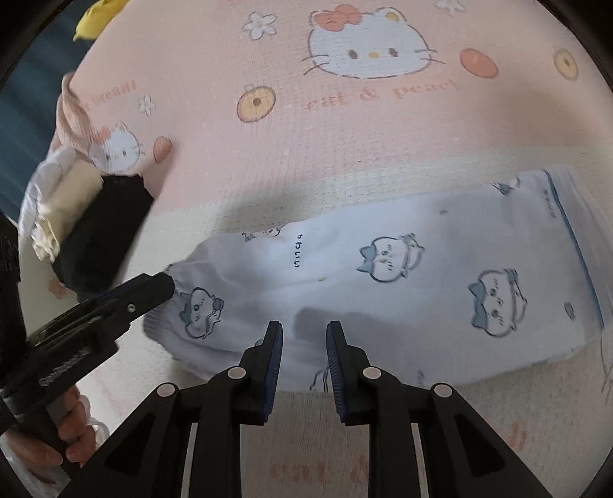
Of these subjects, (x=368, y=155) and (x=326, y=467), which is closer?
(x=326, y=467)

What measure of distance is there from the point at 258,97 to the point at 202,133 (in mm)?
114

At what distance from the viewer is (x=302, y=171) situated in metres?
0.262

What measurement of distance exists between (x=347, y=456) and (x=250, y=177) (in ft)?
1.044

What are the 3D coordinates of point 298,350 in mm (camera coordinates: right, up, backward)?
(-6, -63, -166)

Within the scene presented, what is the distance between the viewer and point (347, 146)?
0.823 feet

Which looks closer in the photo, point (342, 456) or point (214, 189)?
point (342, 456)

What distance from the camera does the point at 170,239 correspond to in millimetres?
310

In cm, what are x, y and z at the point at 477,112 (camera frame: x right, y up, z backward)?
(22.9, 20.5, -20.3)

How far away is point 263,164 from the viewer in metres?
0.286

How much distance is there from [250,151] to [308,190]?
0.123m

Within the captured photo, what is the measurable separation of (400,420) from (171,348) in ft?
0.544

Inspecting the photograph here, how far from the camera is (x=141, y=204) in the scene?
33.5 cm

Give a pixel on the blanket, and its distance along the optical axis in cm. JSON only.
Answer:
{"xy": [345, 126], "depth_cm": 26.1}

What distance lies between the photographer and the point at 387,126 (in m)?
0.242

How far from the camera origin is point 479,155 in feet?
0.609

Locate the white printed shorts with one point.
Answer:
[383,276]

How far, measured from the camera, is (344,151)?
250 millimetres

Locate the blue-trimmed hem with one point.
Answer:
[576, 244]

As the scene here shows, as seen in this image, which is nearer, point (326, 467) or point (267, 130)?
point (326, 467)
